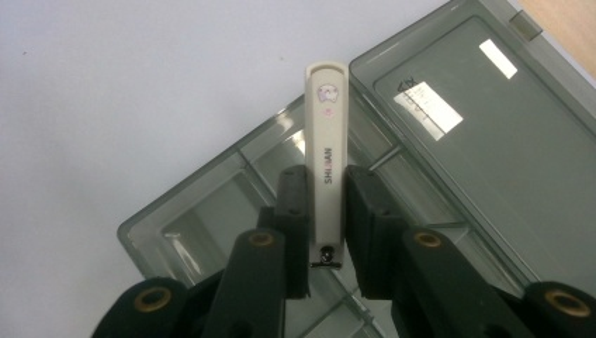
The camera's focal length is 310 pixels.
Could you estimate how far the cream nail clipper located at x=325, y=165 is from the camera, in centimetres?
~8.4cm
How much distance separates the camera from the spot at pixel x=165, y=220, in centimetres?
~17.5cm
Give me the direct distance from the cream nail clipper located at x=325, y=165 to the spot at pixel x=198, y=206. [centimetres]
~11.5cm
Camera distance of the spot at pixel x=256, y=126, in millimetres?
~188mm
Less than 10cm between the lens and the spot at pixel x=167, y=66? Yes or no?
no
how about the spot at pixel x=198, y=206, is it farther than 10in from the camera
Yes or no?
no
